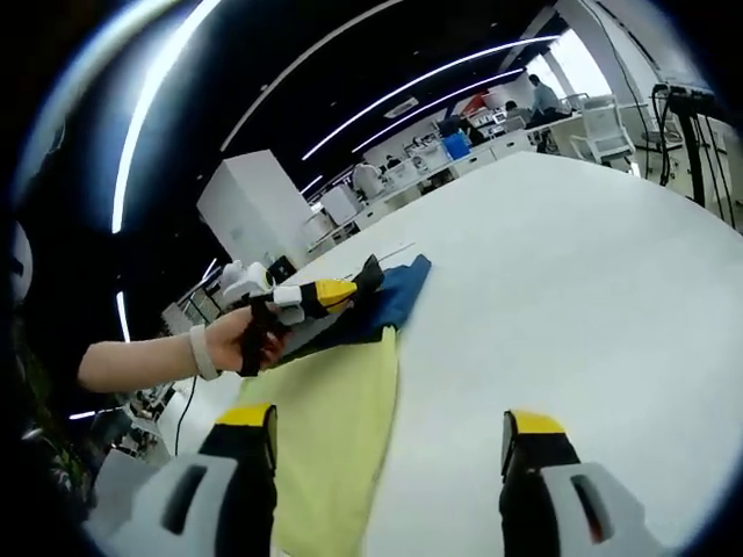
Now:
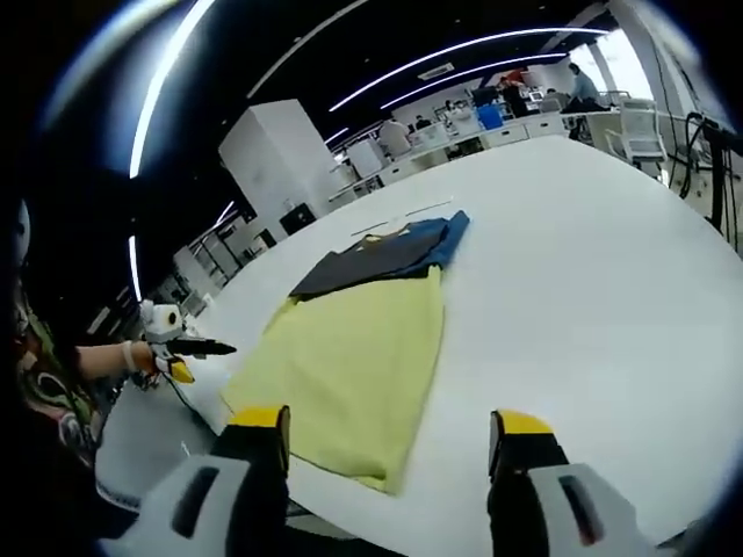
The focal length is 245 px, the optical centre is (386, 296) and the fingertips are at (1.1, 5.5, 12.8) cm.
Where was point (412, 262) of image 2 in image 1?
[367, 324]
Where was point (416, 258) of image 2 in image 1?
[371, 318]
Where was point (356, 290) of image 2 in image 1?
[313, 358]
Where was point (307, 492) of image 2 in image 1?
out of view
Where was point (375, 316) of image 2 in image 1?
[327, 390]
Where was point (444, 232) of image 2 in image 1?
[403, 282]
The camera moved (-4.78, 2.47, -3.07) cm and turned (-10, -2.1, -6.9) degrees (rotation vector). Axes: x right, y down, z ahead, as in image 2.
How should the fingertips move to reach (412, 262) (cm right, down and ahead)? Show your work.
Same point in image 1: (367, 324)
Lens distortion: small
Without the rotation = (367, 324) rotated by (10, 2.1, 6.9) degrees = (375, 279)
Disparity in x = 375 - 412 = -37 px
Pixels from centre = 375 - 386 = -11 px
Depth = (focal length × move right - pixels from centre × move ahead) / disparity = (245 × (-4.78) - (-11) × (-3.07)) / (-37) = (-1171.1 - 33.77) / (-37) = -1204.87 / (-37) = 32.6 cm
Right of the camera = (x - centre x) × depth / focal length = (412 - 386) × 32.6 / 245 = 3.5 cm
Down from the camera = (y - centre y) × depth / focal length = (262 - 296) × 32.6 / 245 = -4.5 cm
Offset = (right, down, depth) - fingertips = (3.5, -4.5, 32.6) - (1.1, 5.5, 12.8) = (2.4, -10.0, 19.8) cm
Between the fingers? no
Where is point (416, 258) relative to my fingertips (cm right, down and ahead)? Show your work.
Same point in image 1: (371, 318)
Lens distortion: small
Without the rotation = (371, 318) rotated by (10, 2.1, 6.9) degrees = (380, 274)
Disparity in x = 380 - 416 = -36 px
Pixels from centre = 380 - 386 = -6 px
Depth = (focal length × move right - pixels from centre × move ahead) / disparity = (245 × (-4.78) - (-6) × (-3.07)) / (-36) = (-1171.1 - 18.42) / (-36) = -1189.52 / (-36) = 33.0 cm
Right of the camera = (x - centre x) × depth / focal length = (416 - 386) × 33.0 / 245 = 4.0 cm
Down from the camera = (y - centre y) × depth / focal length = (258 - 296) × 33.0 / 245 = -5.1 cm
Offset = (right, down, depth) - fingertips = (4.0, -5.1, 33.0) - (1.1, 5.5, 12.8) = (2.9, -10.6, 20.2) cm
Between the fingers? no
